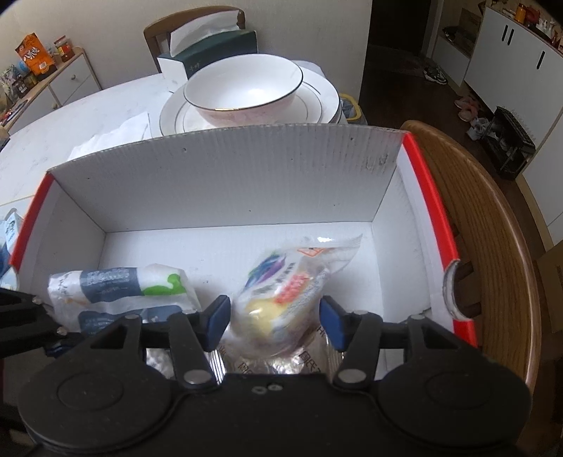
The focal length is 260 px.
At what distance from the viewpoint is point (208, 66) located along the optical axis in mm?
233

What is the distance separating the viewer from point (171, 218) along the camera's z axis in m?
0.225

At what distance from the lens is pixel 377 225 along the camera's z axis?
0.696 ft

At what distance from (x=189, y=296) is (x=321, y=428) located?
5.80 inches

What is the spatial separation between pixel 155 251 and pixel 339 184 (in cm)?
17.6

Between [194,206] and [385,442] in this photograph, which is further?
[194,206]

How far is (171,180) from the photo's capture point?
0.181m

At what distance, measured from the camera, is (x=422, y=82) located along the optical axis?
5.608 feet

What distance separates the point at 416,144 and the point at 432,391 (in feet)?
0.450

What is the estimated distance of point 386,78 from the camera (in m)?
1.708

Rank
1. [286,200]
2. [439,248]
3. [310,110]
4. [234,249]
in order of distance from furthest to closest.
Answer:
[310,110] → [234,249] → [286,200] → [439,248]

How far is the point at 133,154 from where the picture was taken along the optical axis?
155 mm

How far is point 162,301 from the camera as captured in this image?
0.165 metres

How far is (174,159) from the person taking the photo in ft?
0.535

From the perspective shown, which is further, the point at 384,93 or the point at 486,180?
the point at 384,93

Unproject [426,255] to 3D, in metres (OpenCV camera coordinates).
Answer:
(0.080, 0.008, 0.123)

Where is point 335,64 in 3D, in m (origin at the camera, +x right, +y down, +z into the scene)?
(0.270, -0.789, 0.964)

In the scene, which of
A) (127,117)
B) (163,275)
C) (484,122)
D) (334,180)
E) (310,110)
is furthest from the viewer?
(484,122)

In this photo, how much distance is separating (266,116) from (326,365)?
20.0cm

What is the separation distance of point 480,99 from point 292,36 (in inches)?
68.48

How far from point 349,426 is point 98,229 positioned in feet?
0.917

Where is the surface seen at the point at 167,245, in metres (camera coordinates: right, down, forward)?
(-0.102, 0.005, 0.234)

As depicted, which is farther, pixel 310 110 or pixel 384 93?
pixel 384 93
